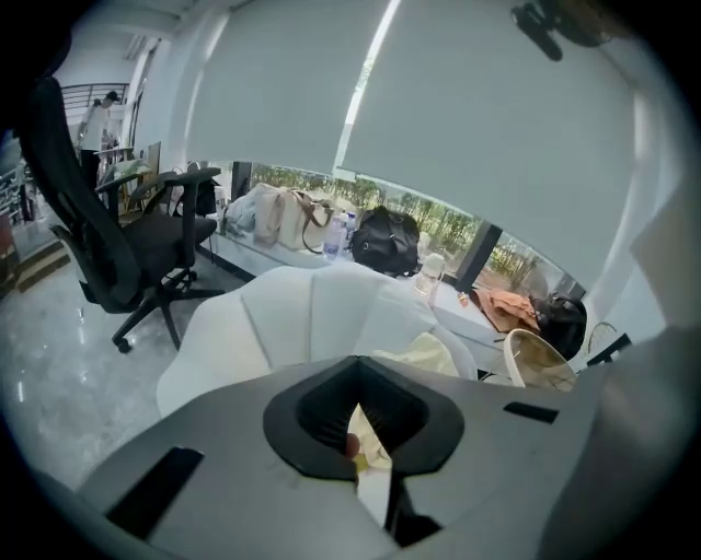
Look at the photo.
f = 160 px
> How far does pixel [486, 273] lie from the point of view of this shot?
about 91.8 centimetres
> Where along the depth axis is pixel [385, 260], counting from the camera?
about 71.9 centimetres
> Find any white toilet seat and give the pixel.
not in the image
